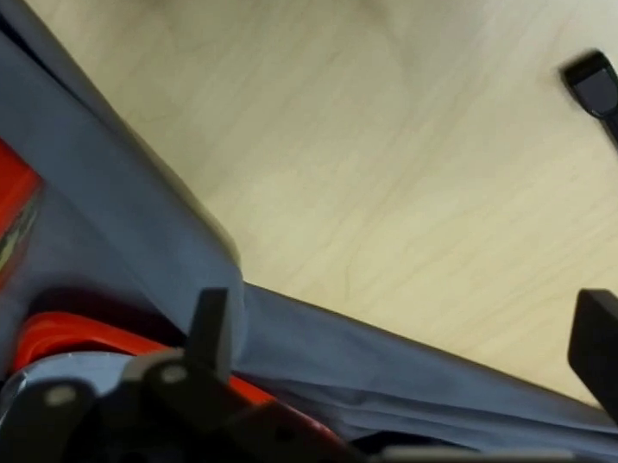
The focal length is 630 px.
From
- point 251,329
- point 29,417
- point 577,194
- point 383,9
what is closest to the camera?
point 29,417

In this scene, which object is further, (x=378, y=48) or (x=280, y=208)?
(x=280, y=208)

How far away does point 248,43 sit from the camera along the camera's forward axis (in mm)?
299

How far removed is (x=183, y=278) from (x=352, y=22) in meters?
0.17

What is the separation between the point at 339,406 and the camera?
0.42 metres

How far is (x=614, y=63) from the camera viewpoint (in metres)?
0.29

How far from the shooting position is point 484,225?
1.143ft

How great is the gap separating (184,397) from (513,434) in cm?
36.8

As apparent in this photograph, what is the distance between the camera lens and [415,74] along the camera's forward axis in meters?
0.30

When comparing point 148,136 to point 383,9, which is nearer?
point 383,9

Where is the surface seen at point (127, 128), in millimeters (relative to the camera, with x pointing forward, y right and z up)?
(333, -97, 55)

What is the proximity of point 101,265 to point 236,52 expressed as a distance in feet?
0.56

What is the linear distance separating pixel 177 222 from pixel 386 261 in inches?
4.85

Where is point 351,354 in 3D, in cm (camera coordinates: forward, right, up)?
(40.9, 2.7, -8.0)

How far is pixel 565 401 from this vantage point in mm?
423

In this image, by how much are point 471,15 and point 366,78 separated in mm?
53

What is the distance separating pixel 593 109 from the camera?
0.956 feet

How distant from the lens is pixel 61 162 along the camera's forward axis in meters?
0.32

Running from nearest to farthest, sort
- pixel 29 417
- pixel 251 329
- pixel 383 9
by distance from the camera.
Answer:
1. pixel 29 417
2. pixel 383 9
3. pixel 251 329

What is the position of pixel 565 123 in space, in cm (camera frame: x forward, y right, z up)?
(30.6, 12.1, 5.1)

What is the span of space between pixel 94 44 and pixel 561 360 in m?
0.33

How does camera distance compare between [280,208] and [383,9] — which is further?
[280,208]

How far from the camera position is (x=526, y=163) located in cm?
32.2
